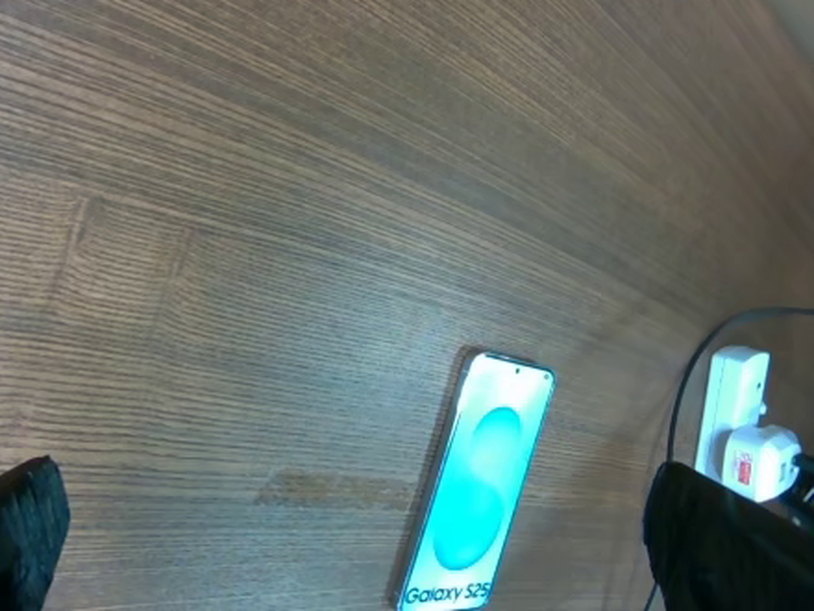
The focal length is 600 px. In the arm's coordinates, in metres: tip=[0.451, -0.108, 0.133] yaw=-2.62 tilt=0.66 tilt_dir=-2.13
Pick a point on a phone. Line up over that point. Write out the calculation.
Phone: pixel (505, 386)
Where the gripper would land: (130, 317)
Gap right in the picture ~ 0.189 m
Gap up in the picture ~ -0.059 m
Picture right, in the arm's axes = (cos(yaw), sin(yaw)) = (cos(-2.62), sin(-2.62)) = (-0.867, -0.498)
Picture up, in the arm's axes = (-sin(yaw), cos(yaw)) = (0.498, -0.867)
Move = gap right * picture right + gap up * picture up = 0.189 * (-0.867, -0.498) + (-0.059) * (0.498, -0.867) = (-0.193, -0.043) m
Goal = tip + move = (0.451, -0.108) + (-0.193, -0.043) = (0.258, -0.151) m
Length of the move = sqrt((-0.193)**2 + (-0.043)**2) = 0.198 m
Lined up already (within 0.02 m)? 0.198 >= 0.02, so no
